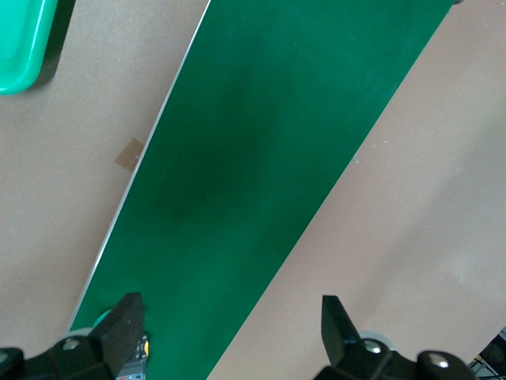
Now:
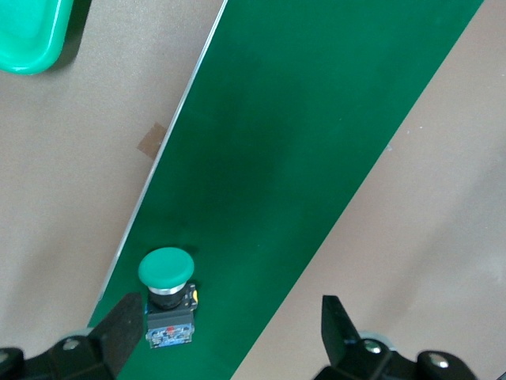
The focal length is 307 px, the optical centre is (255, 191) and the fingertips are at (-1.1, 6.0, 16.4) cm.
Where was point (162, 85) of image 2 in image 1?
[139, 102]
